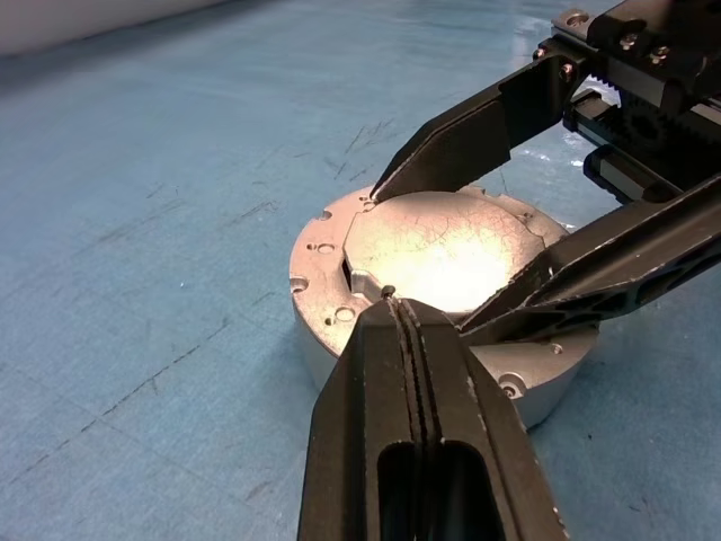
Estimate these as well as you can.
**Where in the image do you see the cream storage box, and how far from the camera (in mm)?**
No cream storage box in this image.

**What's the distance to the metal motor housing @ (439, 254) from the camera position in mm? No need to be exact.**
129 mm.

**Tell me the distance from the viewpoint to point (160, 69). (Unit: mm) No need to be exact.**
400 mm.

